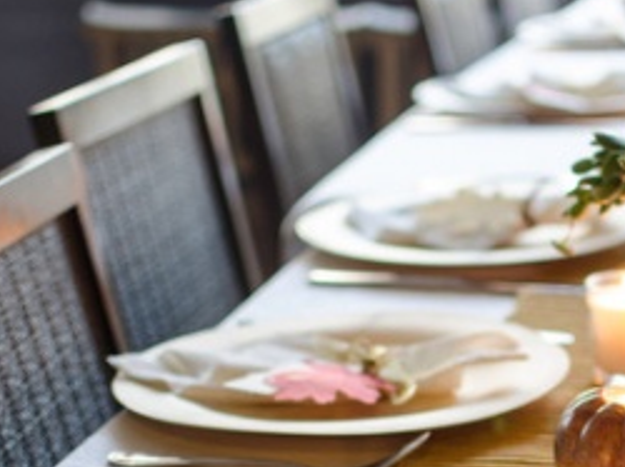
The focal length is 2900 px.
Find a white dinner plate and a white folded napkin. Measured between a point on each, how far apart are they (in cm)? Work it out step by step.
White dinner plate: pixel (363, 420), depth: about 169.6 cm
White folded napkin: pixel (311, 370), depth: about 173.6 cm
Gap across the image: about 4.5 cm
Depth gap = 173.6 - 169.6 = 4.0 cm
Straight-line distance = sqrt(gap across the image^2 + depth gap^2) = sqrt(4.5^2 + 4.0^2) = 6.0 cm
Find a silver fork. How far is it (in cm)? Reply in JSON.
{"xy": [273, 463], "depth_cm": 165.5}
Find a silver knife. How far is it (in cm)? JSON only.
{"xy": [431, 283], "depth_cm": 204.0}
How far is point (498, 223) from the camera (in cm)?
212.9
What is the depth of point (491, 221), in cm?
212.8
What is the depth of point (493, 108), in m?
2.692
